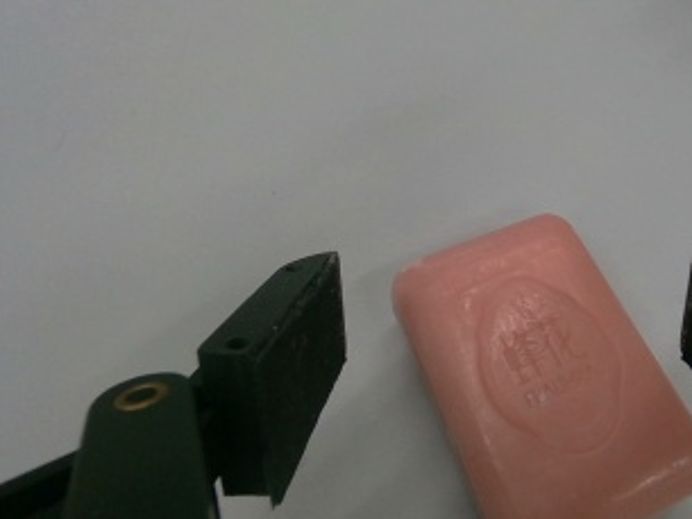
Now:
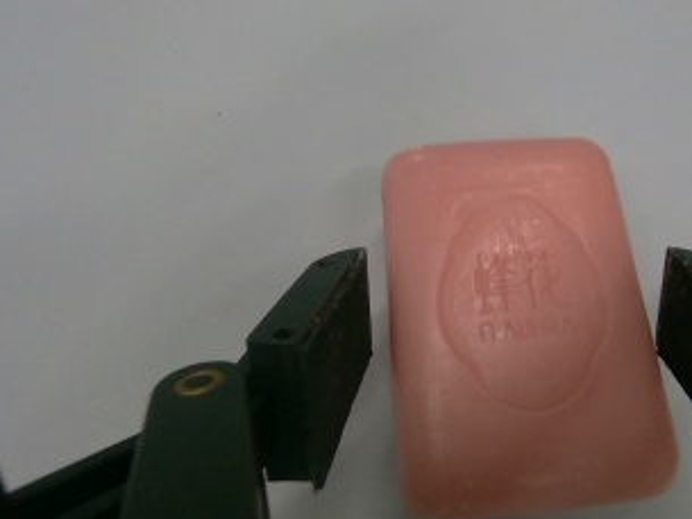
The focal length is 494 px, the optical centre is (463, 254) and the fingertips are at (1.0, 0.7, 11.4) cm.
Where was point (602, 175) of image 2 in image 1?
[572, 240]
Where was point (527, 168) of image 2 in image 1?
[512, 253]
